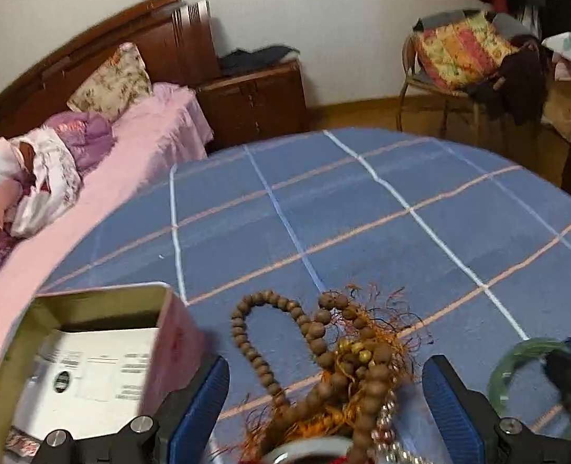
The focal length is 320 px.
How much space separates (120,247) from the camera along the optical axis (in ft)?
0.922

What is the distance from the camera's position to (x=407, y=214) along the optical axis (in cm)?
23.9

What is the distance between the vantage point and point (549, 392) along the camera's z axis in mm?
112

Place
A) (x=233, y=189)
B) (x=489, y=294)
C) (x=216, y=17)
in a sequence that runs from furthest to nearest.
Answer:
(x=216, y=17)
(x=233, y=189)
(x=489, y=294)

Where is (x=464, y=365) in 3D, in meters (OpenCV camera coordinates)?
(0.095, 0.069, 0.142)

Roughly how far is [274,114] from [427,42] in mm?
843

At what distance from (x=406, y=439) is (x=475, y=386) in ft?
0.153

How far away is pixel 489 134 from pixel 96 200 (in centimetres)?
187.2

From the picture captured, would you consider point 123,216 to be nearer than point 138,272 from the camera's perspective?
No

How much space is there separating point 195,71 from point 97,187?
3.312 feet

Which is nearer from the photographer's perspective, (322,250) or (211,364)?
(211,364)

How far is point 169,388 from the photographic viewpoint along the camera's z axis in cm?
13.8

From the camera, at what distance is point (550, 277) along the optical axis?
0.163m

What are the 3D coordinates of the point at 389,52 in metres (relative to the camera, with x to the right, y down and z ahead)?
(0.632, -1.203, 1.813)

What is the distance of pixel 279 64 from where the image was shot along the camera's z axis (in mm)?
1549

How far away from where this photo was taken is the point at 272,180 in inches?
12.24

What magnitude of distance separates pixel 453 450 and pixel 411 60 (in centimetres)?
153.7

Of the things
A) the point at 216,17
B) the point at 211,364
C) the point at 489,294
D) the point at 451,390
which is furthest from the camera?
the point at 216,17

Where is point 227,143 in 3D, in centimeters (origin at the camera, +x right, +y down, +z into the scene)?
(-32.2, -48.1, 169.8)

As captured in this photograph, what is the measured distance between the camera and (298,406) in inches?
4.79

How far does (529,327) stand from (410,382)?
84 mm

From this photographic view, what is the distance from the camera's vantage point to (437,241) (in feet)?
0.698
